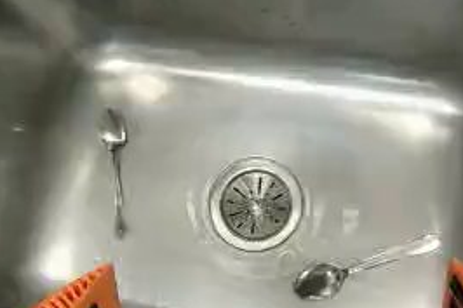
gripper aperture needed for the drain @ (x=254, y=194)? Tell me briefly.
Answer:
The real-world width of the drain @ (x=254, y=194) is close to 107 millimeters.
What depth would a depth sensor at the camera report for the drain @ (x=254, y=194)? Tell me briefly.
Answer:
The drain @ (x=254, y=194) sits 487 millimeters from the camera.
